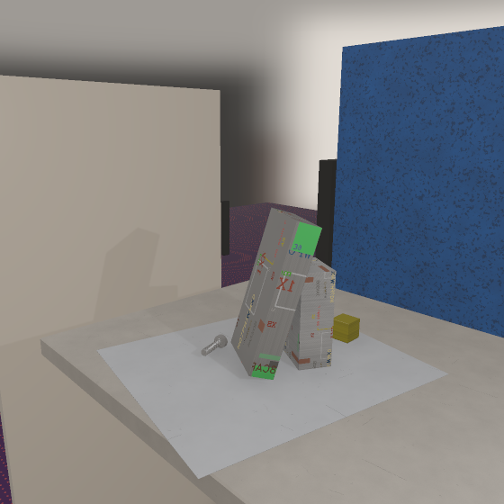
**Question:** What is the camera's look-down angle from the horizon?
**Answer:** 14°

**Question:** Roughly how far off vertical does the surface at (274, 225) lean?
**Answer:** 17°

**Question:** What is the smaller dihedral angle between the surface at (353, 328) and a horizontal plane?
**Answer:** 89°

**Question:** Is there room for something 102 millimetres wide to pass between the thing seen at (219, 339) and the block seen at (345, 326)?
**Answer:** yes

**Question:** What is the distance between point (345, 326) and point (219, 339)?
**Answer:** 187 millimetres

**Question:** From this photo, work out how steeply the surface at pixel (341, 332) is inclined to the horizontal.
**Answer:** 90°

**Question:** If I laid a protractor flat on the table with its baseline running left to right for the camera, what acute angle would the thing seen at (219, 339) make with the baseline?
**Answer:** 61°

